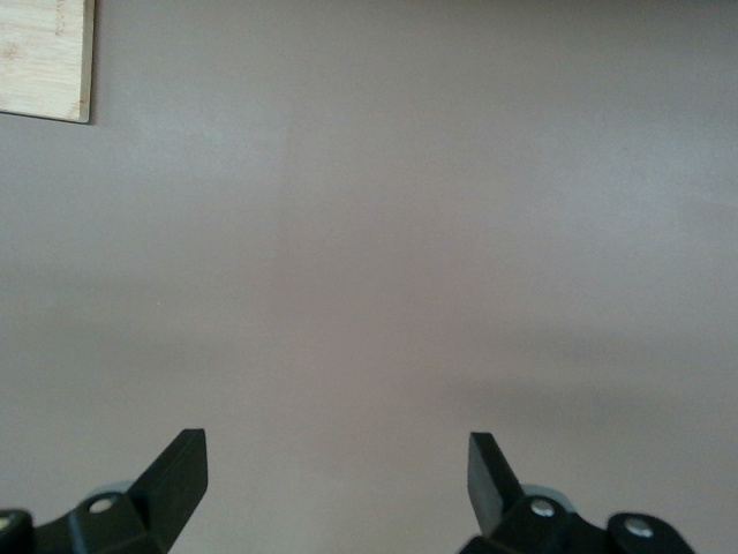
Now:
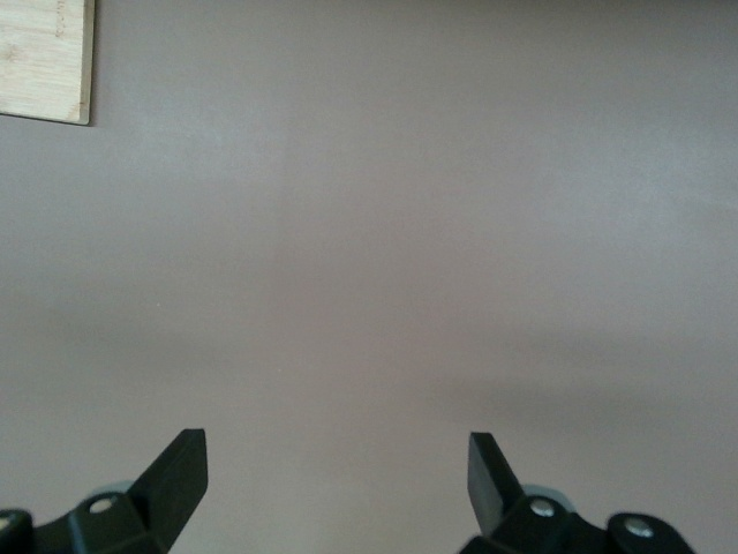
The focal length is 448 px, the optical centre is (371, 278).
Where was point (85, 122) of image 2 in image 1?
[85, 121]
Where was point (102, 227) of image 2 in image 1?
[101, 226]
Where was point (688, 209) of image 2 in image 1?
[689, 208]
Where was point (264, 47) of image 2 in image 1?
[264, 46]
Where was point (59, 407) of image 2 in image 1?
[58, 407]
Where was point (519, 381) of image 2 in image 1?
[519, 380]
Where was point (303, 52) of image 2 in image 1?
[304, 50]
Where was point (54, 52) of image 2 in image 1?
[54, 50]
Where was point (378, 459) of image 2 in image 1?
[378, 459]
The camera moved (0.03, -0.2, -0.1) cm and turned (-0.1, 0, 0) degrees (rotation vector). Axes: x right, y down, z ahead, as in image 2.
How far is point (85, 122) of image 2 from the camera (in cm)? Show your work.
Match in image 1: (85, 121)
Lens distortion: small
With the camera's turn undone = (85, 121) rotated by (0.1, 0, 0) degrees = (85, 120)
Disparity in y = 120 - 122 = -2 px, too small to triangulate
Estimated depth ~ 51.9 cm
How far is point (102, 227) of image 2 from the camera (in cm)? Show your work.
Match in image 1: (101, 226)
Lens distortion: small
With the camera's turn undone = (101, 226) rotated by (0.1, 0, 0) degrees = (101, 225)
Disparity in y = 225 - 227 = -2 px, too small to triangulate
Estimated depth ~ 53.8 cm
